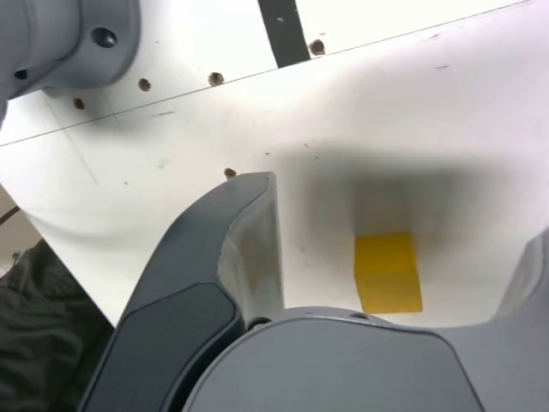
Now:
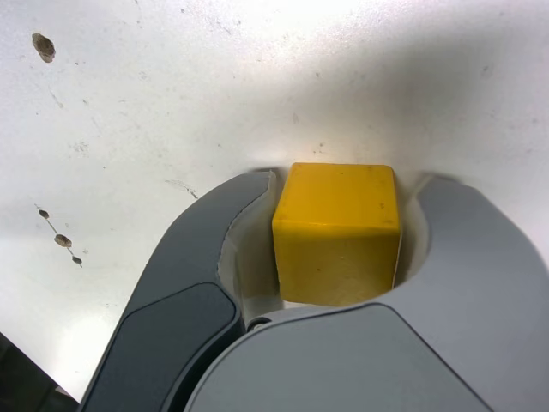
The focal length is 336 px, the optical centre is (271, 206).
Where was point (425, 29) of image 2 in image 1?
[442, 180]
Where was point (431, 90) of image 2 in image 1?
[445, 205]
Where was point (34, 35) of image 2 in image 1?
[227, 168]
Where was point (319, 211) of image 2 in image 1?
[390, 268]
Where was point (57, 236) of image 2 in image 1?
hidden
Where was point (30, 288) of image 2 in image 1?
hidden
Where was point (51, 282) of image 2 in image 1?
hidden
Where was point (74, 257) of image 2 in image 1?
hidden
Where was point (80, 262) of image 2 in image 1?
hidden
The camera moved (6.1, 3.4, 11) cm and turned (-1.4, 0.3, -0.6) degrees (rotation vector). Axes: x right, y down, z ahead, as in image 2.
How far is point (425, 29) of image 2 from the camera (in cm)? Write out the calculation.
Same point in image 1: (442, 180)
Lens distortion: small
With the camera's turn undone = (442, 180) rotated by (1.4, -0.3, 0.6) degrees = (440, 174)
Parallax in y = 174 - 29 = 145 px
Pixels from centre = 174 - 206 = -32 px
Depth = (focal length * move down - pixels from centre * move ahead) / parallax = (336 * 3.4 - (-32) * 11) / 145 = (1142.4 - (-352)) / 145 = 1494.4 / 145 = 10.3 cm
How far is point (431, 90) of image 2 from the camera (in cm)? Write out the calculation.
Same point in image 1: (445, 205)
Lens distortion: small
With the camera's turn undone = (445, 205) rotated by (1.4, -0.3, 0.6) degrees = (443, 199)
Parallax in y = 199 - 90 = 109 px
Pixels from centre = 199 - 206 = -7 px
Depth = (focal length * move down - pixels from centre * move ahead) / parallax = (336 * 3.4 - (-7) * 11) / 109 = (1142.4 - (-77)) / 109 = 1219.4 / 109 = 11.2 cm
